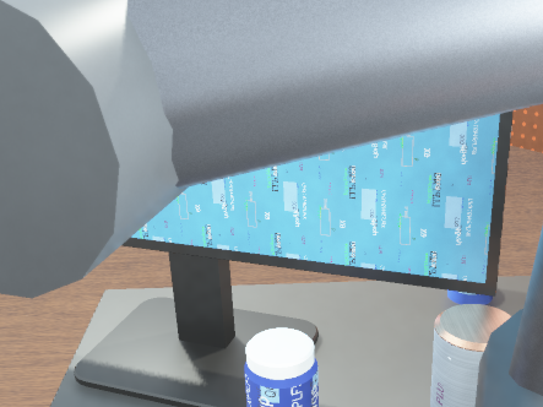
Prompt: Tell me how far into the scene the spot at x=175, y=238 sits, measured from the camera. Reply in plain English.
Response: Close to 68.8 cm.

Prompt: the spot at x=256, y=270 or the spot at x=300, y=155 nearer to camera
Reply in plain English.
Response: Going with the spot at x=300, y=155.

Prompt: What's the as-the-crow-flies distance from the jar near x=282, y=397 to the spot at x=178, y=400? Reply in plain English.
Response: Somewhere around 14.9 cm.

